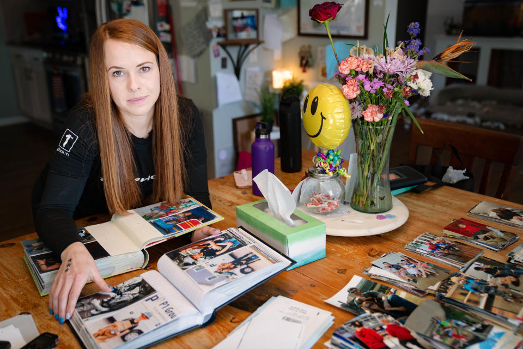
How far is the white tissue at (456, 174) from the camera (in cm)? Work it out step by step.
Opposite edges: (442, 177), (469, 177)
Real size ≈ 10.5 cm
Apparent size = 469 - 442 = 27 px
Focal length ≈ 440 px
Distance = focal length * real size / apparent size = 440 * 10.5 / 27 = 171.1 cm
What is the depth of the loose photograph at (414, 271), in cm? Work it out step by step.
Opposite edges: (376, 259), (439, 281)
Real size ≈ 15.6 cm
Apparent size = sqrt((439 - 376)^2 + (281 - 259)^2) = 67 px
Distance = focal length * real size / apparent size = 440 * 15.6 / 67 = 102.4 cm
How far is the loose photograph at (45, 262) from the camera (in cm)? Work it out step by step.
Opposite edges: (33, 266), (60, 259)
Real size ≈ 6.8 cm
Apparent size = sqrt((60 - 33)^2 + (266 - 259)^2) = 28 px
Distance = focal length * real size / apparent size = 440 * 6.8 / 28 = 106.9 cm
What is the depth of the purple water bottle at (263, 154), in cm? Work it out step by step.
Opposite edges: (262, 121), (261, 196)
Real size ≈ 25.5 cm
Apparent size = sqrt((262 - 261)^2 + (196 - 121)^2) = 75 px
Distance = focal length * real size / apparent size = 440 * 25.5 / 75 = 149.6 cm
